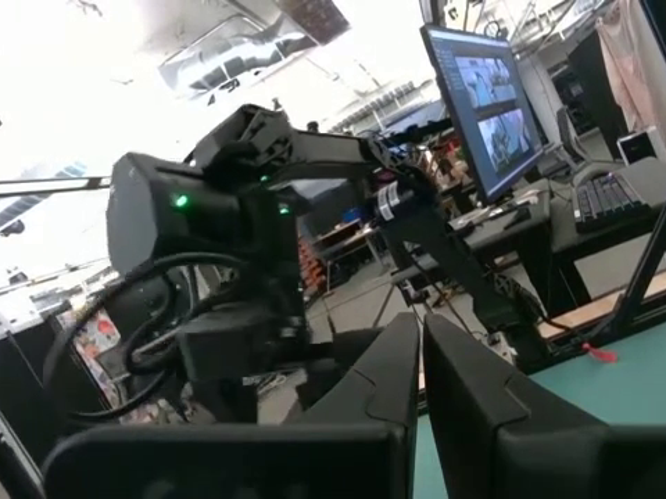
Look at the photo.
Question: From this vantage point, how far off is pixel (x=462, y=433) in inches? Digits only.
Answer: 2.8

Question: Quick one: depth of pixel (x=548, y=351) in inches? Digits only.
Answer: 26.9

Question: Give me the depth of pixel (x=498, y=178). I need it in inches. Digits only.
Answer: 41.4

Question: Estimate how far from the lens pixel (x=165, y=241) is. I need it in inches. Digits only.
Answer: 10.8

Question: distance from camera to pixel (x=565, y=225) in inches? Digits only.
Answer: 43.1

